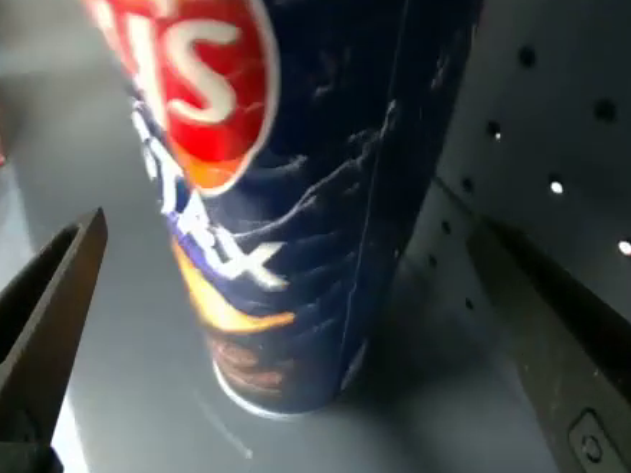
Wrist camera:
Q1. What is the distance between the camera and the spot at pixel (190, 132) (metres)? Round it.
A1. ~0.07 meters.

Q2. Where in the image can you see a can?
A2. (288, 197)

